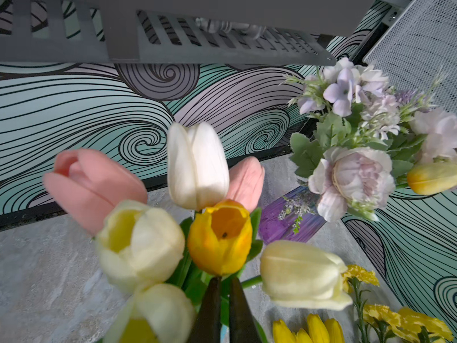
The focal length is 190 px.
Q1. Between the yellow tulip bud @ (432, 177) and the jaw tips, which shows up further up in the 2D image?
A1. the yellow tulip bud @ (432, 177)

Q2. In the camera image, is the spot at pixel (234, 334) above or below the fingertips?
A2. below

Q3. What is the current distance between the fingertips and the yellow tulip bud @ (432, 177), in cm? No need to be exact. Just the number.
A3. 26

